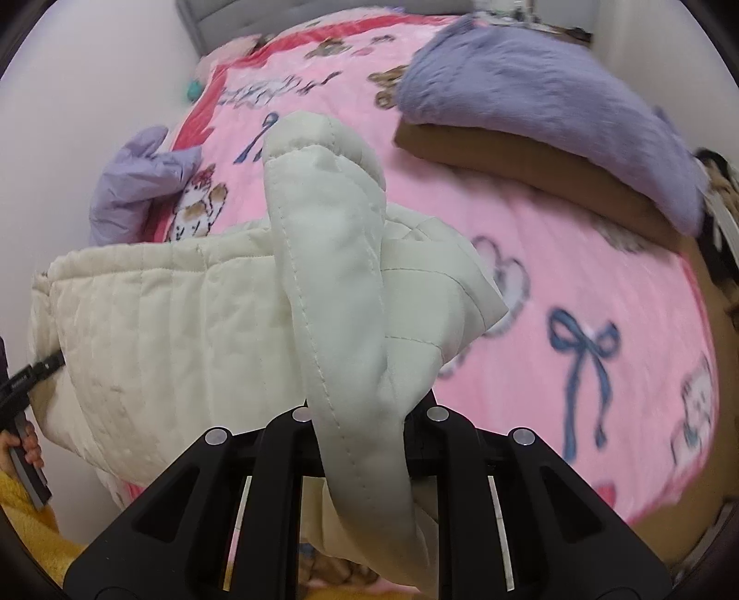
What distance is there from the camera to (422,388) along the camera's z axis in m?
0.088

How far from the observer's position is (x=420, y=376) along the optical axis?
8.9 cm

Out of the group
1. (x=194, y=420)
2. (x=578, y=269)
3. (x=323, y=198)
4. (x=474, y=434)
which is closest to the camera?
(x=474, y=434)

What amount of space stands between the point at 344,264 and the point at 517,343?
0.296m

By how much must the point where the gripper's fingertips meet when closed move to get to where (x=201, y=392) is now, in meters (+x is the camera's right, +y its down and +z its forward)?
(-0.117, 0.033, 0.036)

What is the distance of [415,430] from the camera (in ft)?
0.255

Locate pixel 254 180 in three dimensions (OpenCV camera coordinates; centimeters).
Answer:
(-22.5, -22.3, 50.4)

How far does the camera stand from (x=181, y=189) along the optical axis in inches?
20.87

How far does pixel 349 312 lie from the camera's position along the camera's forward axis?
0.083 metres

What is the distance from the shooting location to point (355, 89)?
1.912 feet

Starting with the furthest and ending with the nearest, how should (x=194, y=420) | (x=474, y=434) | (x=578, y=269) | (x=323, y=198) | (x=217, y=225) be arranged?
(x=217, y=225) → (x=578, y=269) → (x=194, y=420) → (x=323, y=198) → (x=474, y=434)

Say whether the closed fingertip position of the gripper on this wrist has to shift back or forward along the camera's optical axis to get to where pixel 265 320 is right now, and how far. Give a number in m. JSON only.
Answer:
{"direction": "forward", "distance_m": 0.059}

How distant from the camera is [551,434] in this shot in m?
0.254

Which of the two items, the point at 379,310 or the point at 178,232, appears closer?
the point at 379,310

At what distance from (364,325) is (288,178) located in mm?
62

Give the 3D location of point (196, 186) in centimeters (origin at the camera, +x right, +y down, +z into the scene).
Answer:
(-40.0, -24.8, 54.5)

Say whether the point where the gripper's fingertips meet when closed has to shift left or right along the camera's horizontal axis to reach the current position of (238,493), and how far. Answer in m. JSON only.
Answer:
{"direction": "left", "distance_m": 0.039}

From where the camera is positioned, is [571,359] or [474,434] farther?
[571,359]

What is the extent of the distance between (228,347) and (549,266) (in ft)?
1.264

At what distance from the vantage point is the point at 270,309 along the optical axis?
191 mm

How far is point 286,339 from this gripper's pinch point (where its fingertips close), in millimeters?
79

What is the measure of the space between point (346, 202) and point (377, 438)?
0.077m

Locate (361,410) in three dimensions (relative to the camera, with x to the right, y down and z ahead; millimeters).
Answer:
(-2, 31, 72)

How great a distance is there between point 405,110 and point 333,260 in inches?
13.92

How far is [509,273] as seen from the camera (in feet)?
1.117

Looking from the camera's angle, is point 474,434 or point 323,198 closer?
point 474,434

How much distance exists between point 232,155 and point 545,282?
2.225 feet
